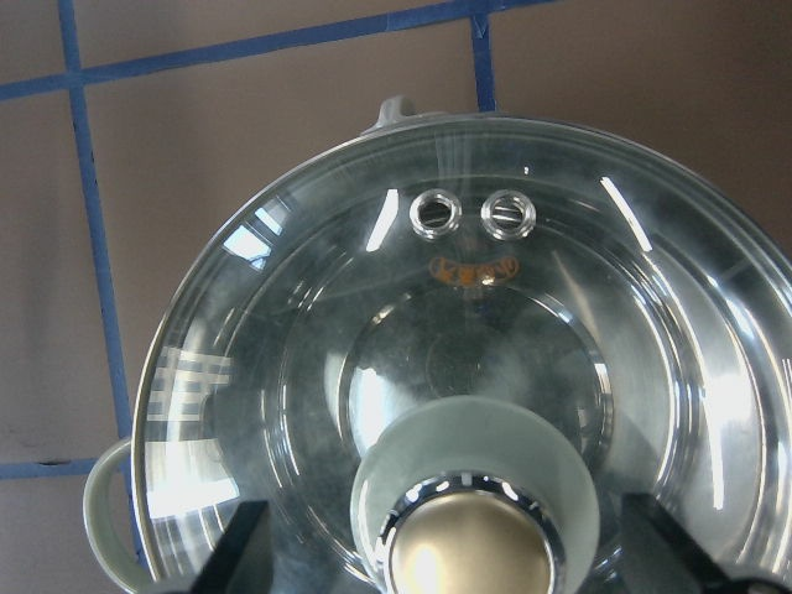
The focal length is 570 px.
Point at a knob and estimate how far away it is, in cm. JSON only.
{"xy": [467, 545], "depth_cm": 13.2}
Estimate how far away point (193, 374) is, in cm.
20.5
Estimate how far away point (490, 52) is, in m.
0.311
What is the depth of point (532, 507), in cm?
13.3
